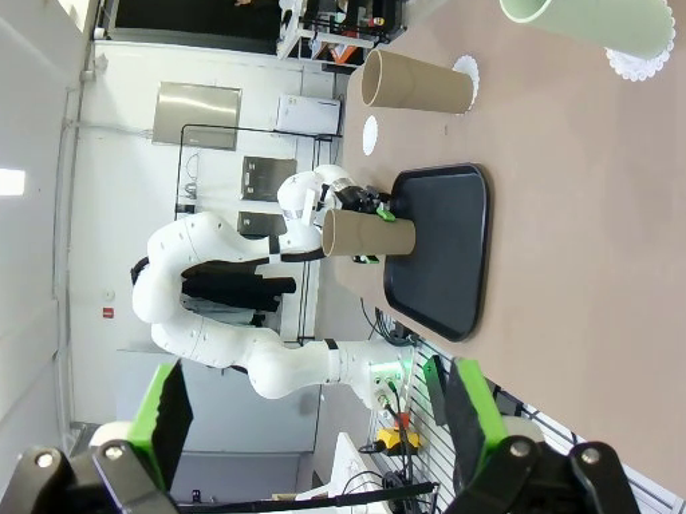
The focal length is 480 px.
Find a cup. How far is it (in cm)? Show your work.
Location: (351, 233)
Edge pixels: (323, 233), (414, 233)
Size in the image = 414 - 323 = 91 px
Actual size ≈ 16.8 cm
Distance from the camera = focal length × actual size / size in the image = 480 × 16.8 / 91 = 88.6 cm
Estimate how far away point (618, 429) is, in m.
0.360
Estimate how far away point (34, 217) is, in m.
3.661
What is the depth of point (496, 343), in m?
0.586
